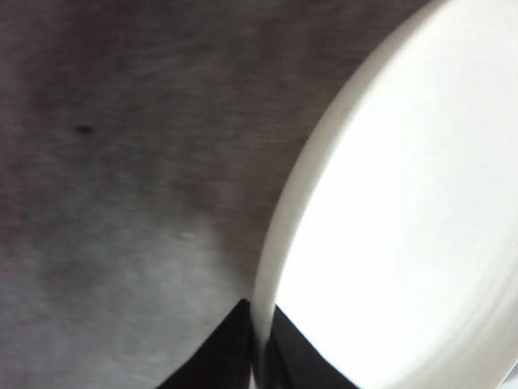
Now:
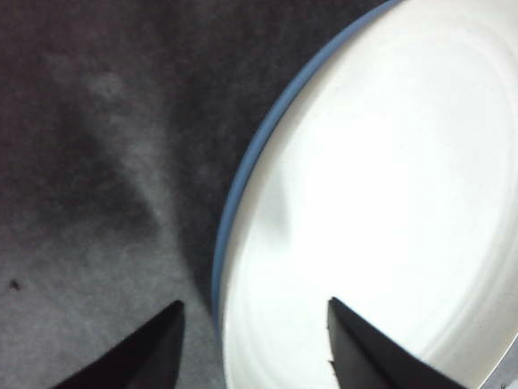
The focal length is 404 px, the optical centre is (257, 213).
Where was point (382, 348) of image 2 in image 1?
on the gripper
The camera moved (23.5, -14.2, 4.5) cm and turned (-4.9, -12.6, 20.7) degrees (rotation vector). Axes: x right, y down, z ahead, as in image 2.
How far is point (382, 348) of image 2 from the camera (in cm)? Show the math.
In image 1: it moves with the camera, so can't triangulate
Estimated depth: about 9.0 cm
